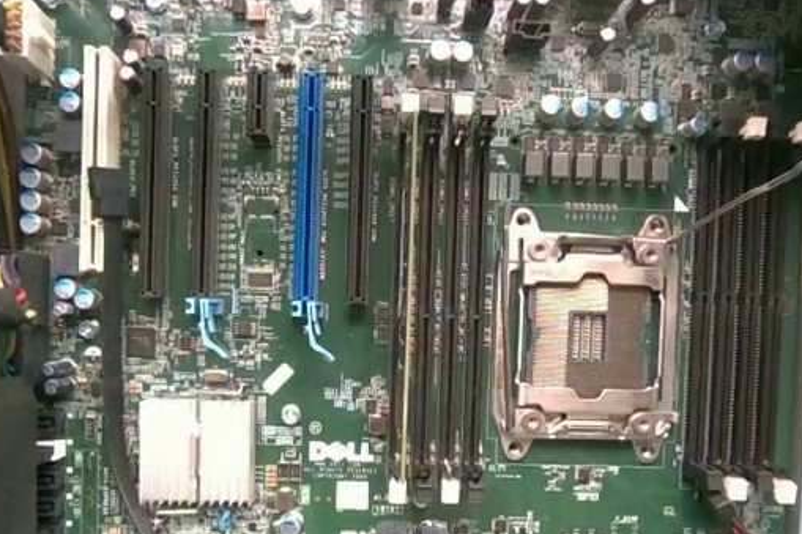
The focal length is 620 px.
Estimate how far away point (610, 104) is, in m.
0.250
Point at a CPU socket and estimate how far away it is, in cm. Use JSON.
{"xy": [586, 322], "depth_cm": 25.7}
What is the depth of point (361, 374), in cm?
25.7
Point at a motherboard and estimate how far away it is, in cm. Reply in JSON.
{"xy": [424, 298], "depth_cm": 25.5}
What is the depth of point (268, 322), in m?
0.256
